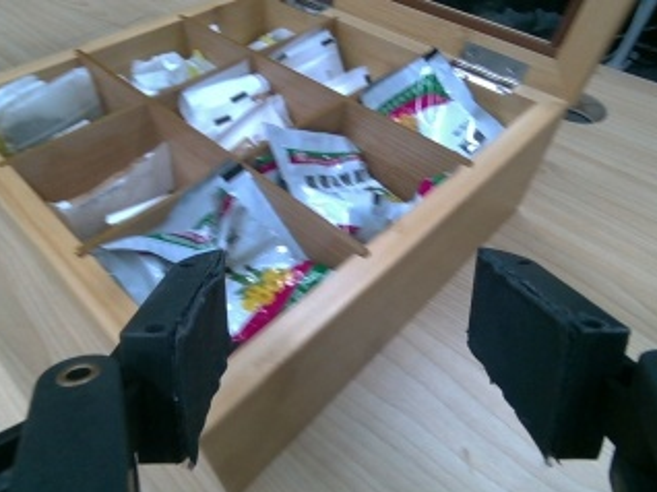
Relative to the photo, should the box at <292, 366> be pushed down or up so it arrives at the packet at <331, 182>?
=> Up
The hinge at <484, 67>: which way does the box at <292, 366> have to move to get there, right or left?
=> Right
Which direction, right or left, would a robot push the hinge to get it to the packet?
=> Left
